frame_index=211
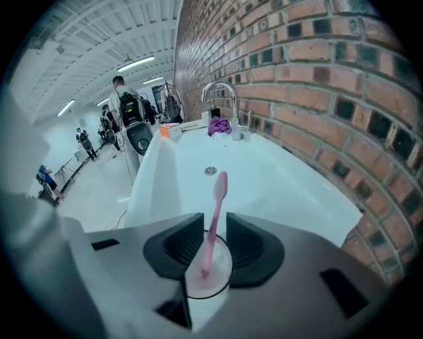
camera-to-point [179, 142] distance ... 581 mm
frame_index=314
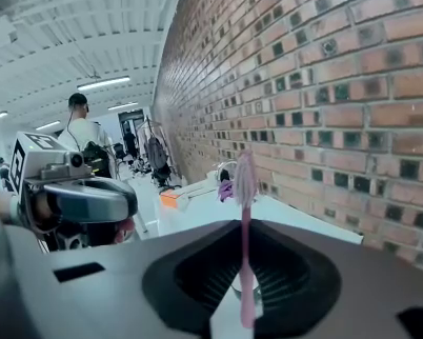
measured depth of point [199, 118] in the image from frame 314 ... 1322 mm
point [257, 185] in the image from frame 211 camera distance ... 246 mm
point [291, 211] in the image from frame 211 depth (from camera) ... 167 mm
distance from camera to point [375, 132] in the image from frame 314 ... 231 mm
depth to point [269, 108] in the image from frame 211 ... 295 mm
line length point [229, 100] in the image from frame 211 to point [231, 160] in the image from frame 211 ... 390 mm
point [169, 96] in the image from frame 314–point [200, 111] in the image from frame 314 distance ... 1448 mm
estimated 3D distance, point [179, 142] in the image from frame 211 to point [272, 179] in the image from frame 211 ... 527 mm
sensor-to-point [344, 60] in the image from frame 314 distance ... 230 mm
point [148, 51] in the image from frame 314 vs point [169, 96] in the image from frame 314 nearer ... point [169, 96] in the image from frame 314
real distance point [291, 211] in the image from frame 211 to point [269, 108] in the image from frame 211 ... 322 mm
